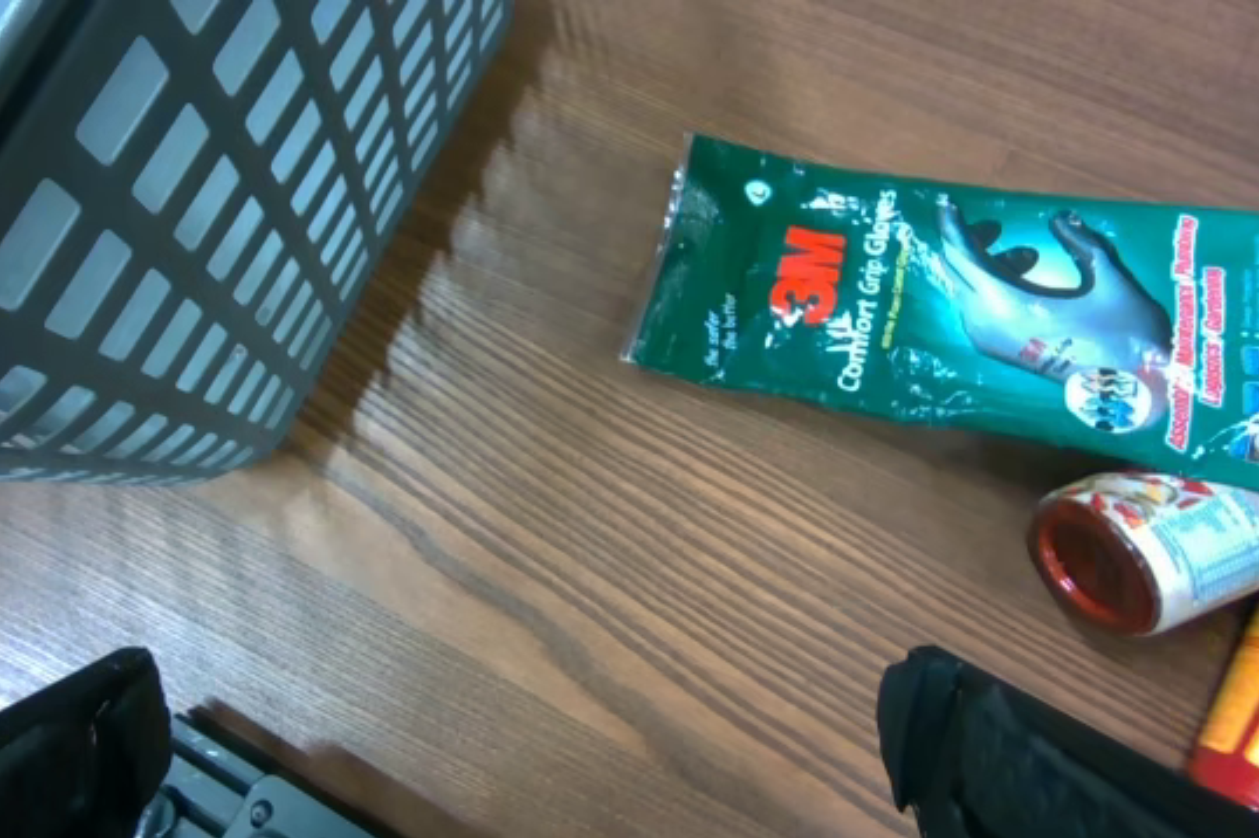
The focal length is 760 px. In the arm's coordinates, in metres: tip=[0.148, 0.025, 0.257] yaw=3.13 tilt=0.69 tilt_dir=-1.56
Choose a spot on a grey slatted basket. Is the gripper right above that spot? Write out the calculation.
Grey slatted basket: at (73, 326)
Going straight down, the gripper lands at: (545, 629)
Error right in the picture ~ -0.110 m
Error up in the picture ~ 0.074 m
Picture right, in the arm's axes = (cos(yaw), sin(yaw)) = (cos(3.13), sin(3.13)) = (-1.000, 0.012)
Picture up, in the arm's axes = (-sin(yaw), cos(yaw)) = (-0.012, -1.000)
Move = error right * picture right + error up * picture up = -0.110 * (-1.000, 0.012) + 0.074 * (-0.012, -1.000) = (0.109, -0.075) m
Goal = tip + move = (0.148, 0.025) + (0.109, -0.075) = (0.257, -0.050) m
Distance to move = sqrt(0.109**2 + (-0.075)**2) = 0.132 m
Lined up (within 0.02 m)? 0.132 >= 0.02, so no
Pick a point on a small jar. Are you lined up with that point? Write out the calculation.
Small jar: at (1154, 546)
Going straight down, the gripper lands at: (545, 629)
Error right in the picture ~ 0.242 m
Error up in the picture ~ 0.034 m
Picture right, in the arm's axes = (cos(yaw), sin(yaw)) = (cos(3.13), sin(3.13)) = (-1.000, 0.012)
Picture up, in the arm's axes = (-sin(yaw), cos(yaw)) = (-0.012, -1.000)
Move = error right * picture right + error up * picture up = 0.242 * (-1.000, 0.012) + 0.034 * (-0.012, -1.000) = (-0.242, -0.031) m
Goal = tip + move = (0.148, 0.025) + (-0.242, -0.031) = (-0.094, -0.006) m
Distance to move = sqrt((-0.242)**2 + (-0.031)**2) = 0.244 m
Lined up (within 0.02 m)? 0.244 >= 0.02, so no
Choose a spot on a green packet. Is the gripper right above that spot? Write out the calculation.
Green packet: at (1061, 319)
Going straight down, the gripper lands at: (545, 629)
Error right in the picture ~ 0.234 m
Error up in the picture ~ 0.138 m
Picture right, in the arm's axes = (cos(yaw), sin(yaw)) = (cos(3.13), sin(3.13)) = (-1.000, 0.012)
Picture up, in the arm's axes = (-sin(yaw), cos(yaw)) = (-0.012, -1.000)
Move = error right * picture right + error up * picture up = 0.234 * (-1.000, 0.012) + 0.138 * (-0.012, -1.000) = (-0.236, -0.135) m
Goal = tip + move = (0.148, 0.025) + (-0.236, -0.135) = (-0.088, -0.110) m
Distance to move = sqrt((-0.236)**2 + (-0.135)**2) = 0.272 m
Lined up (within 0.02 m)? 0.272 >= 0.02, so no
